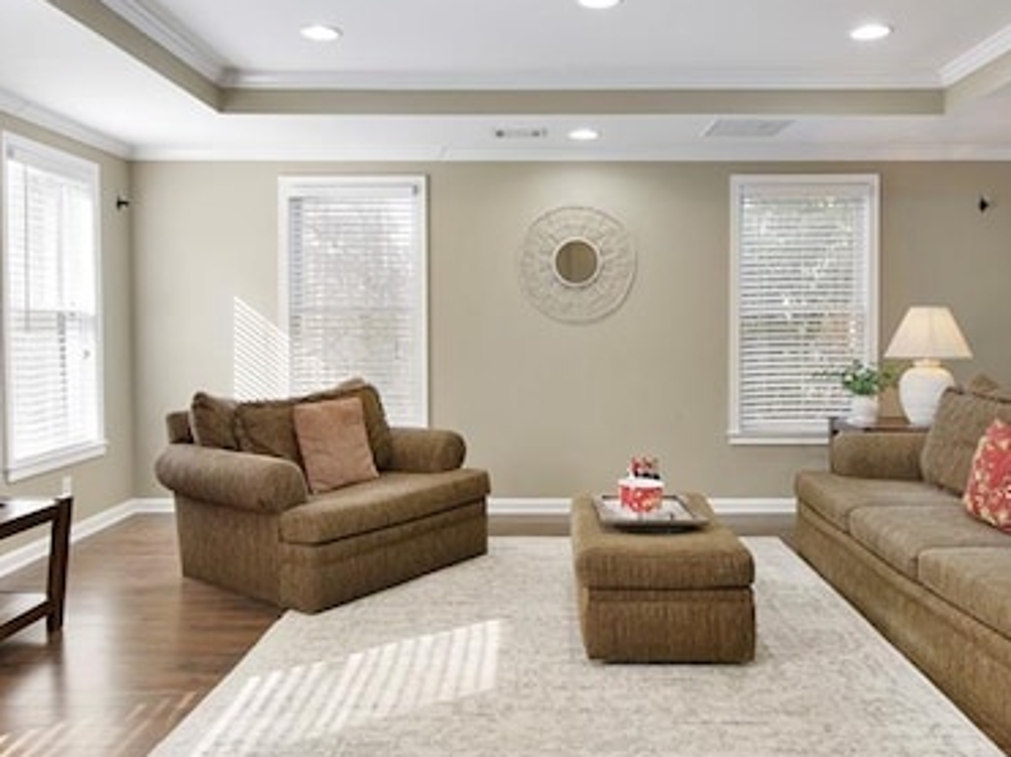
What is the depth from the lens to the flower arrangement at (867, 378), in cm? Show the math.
Edges: (836, 376), (897, 379)
Physical size across the line of sight ~ 37.9 cm
Size in the image = sqrt((897 - 836)**2 + (379 - 376)**2) = 61 px
Focal length ~ 840 px
Distance = focal length * physical size / size in the image = 840 * 37.9 / 61 = 521.9 cm
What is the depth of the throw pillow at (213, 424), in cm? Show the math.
Edges: (213, 394), (213, 448)
Physical size across the line of sight ~ 26.5 cm
Size in the image = 448 - 394 = 54 px
Distance = focal length * physical size / size in the image = 840 * 26.5 / 54 = 412.2 cm
